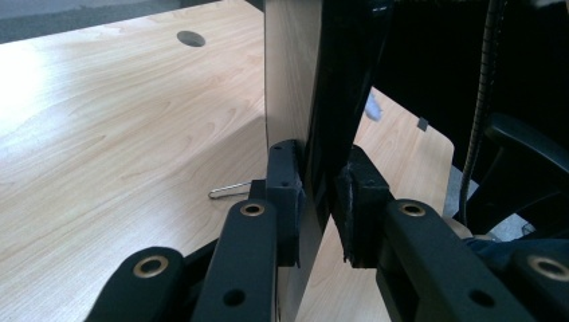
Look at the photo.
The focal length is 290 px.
Depth comparison between the surface at column 51, row 101 and the surface at column 435, row 243: which is farther?
the surface at column 51, row 101
Determine whether the surface at column 369, row 42 is located at a distance greater than 5 centimetres from the camera.
yes
What depth does the camera see the surface at column 214, row 73 at, in centimetres?
47.1 centimetres
Distance of the surface at column 324, row 298 from the lens, in centimetres?
29.9 centimetres
Straight-line distance, the surface at column 324, row 298 to the surface at column 105, row 239, in centimetres?
21.8 centimetres
Range to the surface at column 63, row 175, in centimetres?
28.2 centimetres
